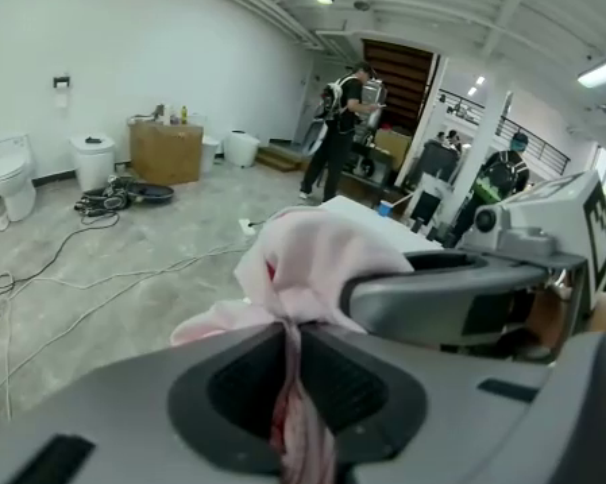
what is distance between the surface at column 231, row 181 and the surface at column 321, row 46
Approximately 134.4in.
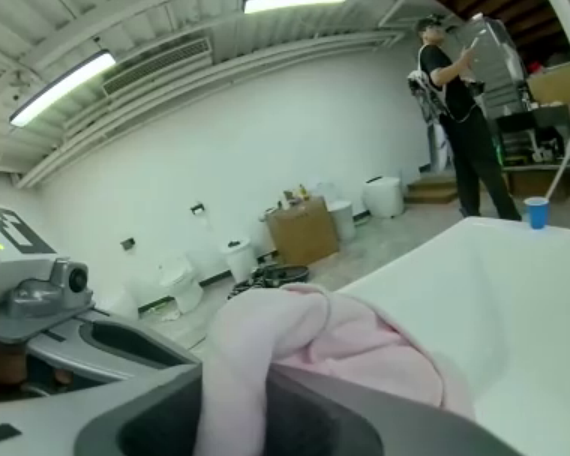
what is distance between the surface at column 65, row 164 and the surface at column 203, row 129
Approximately 79.8in.
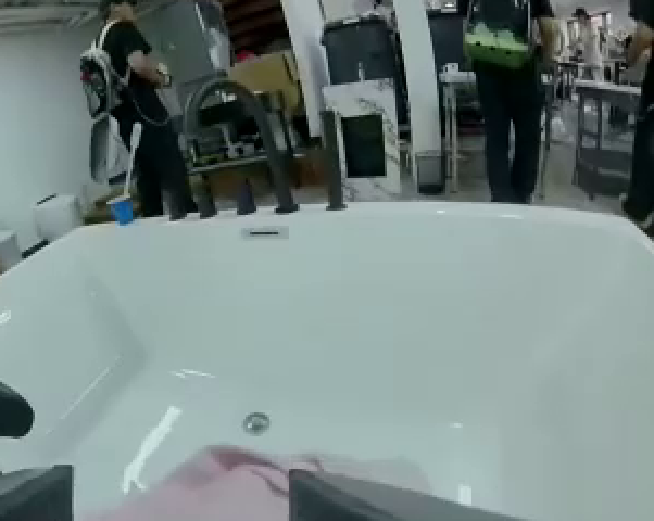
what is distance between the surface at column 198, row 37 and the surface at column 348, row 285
Approximately 125.3in.
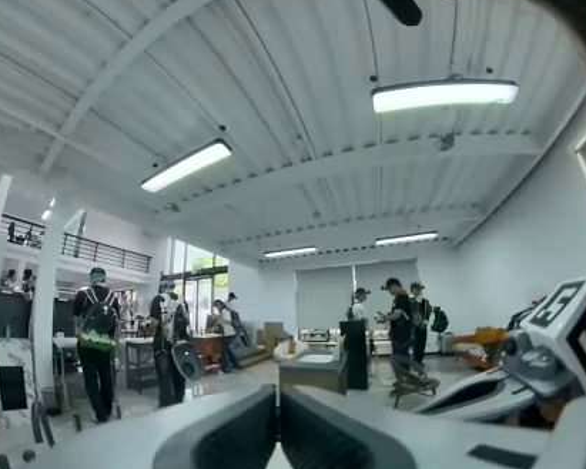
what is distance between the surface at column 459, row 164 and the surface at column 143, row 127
Approximately 142.1in.
